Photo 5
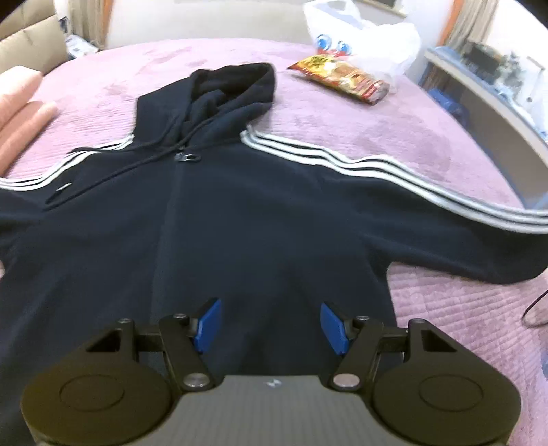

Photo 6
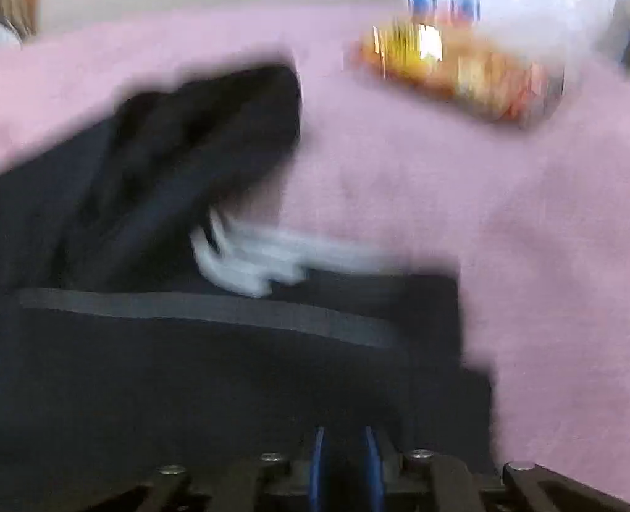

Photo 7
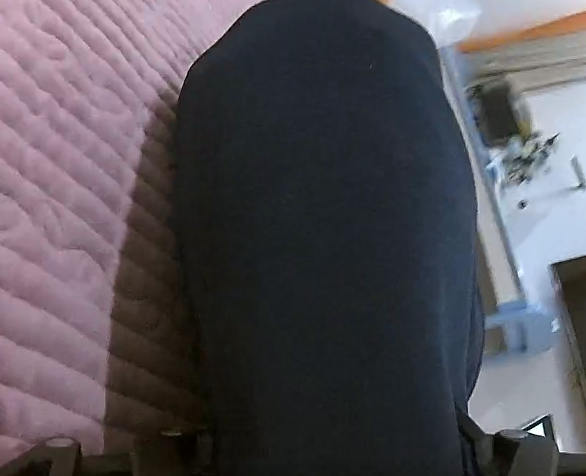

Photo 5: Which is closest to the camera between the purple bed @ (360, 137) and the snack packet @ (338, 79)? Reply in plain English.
I'd say the purple bed.
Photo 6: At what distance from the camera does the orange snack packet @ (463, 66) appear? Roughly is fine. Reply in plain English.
It's 508 millimeters away.
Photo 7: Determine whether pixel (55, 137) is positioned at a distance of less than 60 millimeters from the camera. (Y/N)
N
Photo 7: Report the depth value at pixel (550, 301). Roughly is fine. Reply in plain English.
Close to 2134 millimeters.
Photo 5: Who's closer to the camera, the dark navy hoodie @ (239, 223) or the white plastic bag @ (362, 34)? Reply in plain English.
The dark navy hoodie, by the look of it.
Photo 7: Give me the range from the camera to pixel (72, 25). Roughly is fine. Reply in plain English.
Close to 126 millimeters.
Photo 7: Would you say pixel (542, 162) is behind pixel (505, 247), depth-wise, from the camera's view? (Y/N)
Y
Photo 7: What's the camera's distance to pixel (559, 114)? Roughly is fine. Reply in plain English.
Its depth is about 2532 millimeters.
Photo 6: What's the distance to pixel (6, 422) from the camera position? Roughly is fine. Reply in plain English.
Around 172 millimeters.
